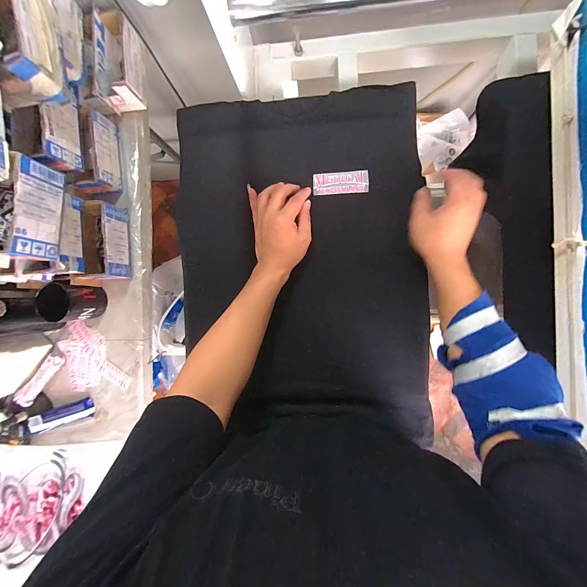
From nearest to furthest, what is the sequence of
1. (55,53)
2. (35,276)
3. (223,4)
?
(223,4)
(55,53)
(35,276)

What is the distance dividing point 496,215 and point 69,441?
1038mm

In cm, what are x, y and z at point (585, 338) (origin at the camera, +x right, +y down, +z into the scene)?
(34.4, 5.3, 32.3)

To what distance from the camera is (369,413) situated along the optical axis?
0.45 m

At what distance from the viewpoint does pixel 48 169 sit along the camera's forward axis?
445mm

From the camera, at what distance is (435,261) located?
36.8 centimetres

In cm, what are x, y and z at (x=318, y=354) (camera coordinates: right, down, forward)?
(4.3, 10.6, 48.0)

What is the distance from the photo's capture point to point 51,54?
44.2cm

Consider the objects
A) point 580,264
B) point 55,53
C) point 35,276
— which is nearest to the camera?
point 580,264

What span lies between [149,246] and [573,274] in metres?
0.77

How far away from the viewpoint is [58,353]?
65.4 cm

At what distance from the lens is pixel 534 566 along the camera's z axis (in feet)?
0.90

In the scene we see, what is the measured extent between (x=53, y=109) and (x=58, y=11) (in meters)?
0.17

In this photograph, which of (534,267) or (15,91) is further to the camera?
(15,91)

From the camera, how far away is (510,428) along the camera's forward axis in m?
0.29

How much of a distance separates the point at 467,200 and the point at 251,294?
322 mm

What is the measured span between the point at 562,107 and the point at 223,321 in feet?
1.68

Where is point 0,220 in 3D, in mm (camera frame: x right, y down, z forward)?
(-454, -112, 426)

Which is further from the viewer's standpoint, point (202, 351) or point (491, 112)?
point (491, 112)

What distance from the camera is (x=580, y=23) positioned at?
31.9 centimetres

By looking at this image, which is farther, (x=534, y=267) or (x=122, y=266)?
(x=122, y=266)

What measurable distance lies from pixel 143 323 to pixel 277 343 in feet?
1.22

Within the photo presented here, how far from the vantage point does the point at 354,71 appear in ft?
1.88
